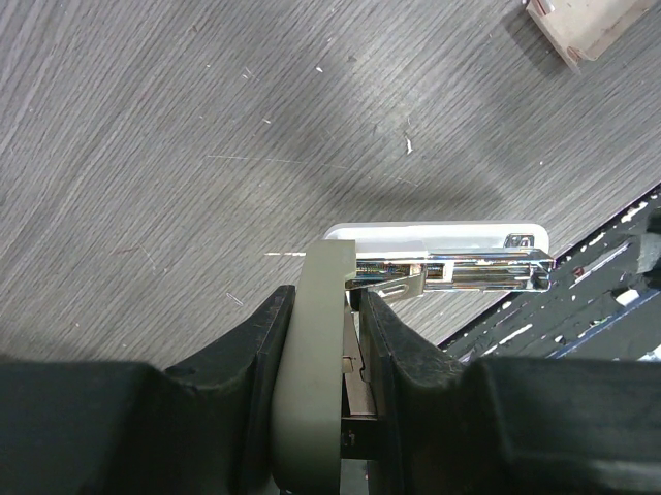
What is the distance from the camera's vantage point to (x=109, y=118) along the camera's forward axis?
194mm

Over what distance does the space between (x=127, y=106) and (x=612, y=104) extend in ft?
0.778

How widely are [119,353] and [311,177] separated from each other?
171mm

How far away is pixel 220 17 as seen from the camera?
0.176 m

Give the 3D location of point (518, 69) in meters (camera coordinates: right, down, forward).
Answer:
(0.089, -0.085, 0.190)

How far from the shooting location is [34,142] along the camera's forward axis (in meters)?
0.198

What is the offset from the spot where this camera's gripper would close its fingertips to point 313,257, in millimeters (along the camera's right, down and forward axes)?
(-4, -14, 5)

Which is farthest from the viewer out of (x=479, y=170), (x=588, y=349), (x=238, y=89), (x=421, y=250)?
(x=588, y=349)

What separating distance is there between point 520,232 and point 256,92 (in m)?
0.138

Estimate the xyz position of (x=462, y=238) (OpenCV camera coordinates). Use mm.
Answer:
(58, -5, 180)

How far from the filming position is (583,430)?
0.031 meters

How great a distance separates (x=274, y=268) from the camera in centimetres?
23.6

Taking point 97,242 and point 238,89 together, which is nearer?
point 238,89

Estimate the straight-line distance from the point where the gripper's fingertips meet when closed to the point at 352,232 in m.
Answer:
0.042

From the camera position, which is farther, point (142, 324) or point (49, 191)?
point (142, 324)

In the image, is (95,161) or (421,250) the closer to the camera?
(421,250)

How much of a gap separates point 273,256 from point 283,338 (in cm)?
13.2

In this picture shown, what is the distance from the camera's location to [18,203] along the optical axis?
21.1cm

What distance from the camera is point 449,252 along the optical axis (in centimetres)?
17.3

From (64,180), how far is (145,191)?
0.041m

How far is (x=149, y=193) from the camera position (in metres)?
0.212

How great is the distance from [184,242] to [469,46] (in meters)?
0.175

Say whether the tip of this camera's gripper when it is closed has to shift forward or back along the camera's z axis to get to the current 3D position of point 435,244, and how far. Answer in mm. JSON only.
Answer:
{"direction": "forward", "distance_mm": 28}

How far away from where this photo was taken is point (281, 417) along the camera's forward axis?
8.1cm

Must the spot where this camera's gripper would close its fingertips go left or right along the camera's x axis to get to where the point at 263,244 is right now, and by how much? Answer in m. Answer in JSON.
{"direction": "left", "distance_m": 0.035}

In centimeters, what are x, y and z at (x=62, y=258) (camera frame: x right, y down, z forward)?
(-15.2, 0.5, 22.7)

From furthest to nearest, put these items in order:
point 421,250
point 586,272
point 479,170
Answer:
point 586,272 → point 479,170 → point 421,250
